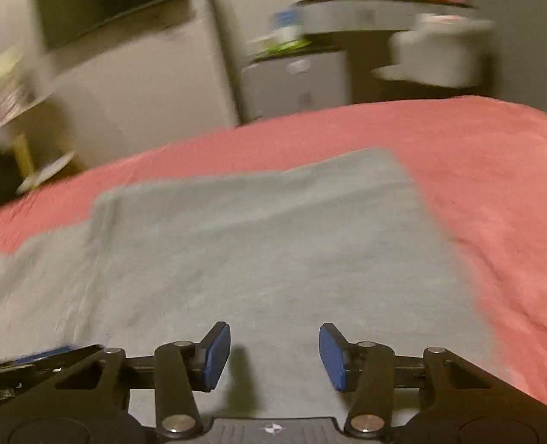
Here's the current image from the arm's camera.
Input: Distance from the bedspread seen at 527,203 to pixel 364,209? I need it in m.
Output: 0.189
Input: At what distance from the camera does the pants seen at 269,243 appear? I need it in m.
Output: 0.236
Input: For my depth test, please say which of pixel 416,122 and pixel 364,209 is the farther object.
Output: pixel 416,122
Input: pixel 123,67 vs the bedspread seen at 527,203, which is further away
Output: pixel 123,67
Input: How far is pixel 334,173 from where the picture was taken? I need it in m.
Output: 0.282
